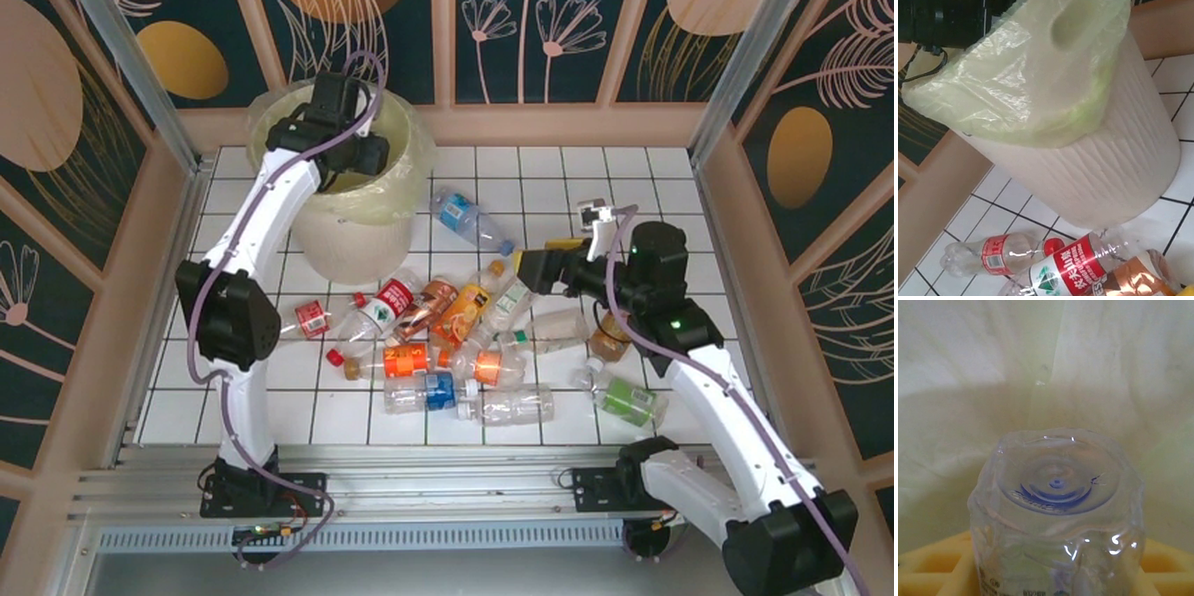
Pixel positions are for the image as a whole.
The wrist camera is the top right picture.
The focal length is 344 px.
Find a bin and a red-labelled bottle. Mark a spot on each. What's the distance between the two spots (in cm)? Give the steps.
Bin: at (1079, 148), depth ≈ 36.8 cm
Red-labelled bottle: at (1075, 274), depth ≈ 40.0 cm
Gap across the image ≈ 14.3 cm
Depth gap = 40.0 - 36.8 = 3.2 cm
Distance = √(gap across the image² + depth gap²) = √(14.3² + 3.2²) = 14.7 cm
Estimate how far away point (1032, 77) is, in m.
0.274
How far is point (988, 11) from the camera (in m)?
0.308
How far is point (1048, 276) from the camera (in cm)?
41.5
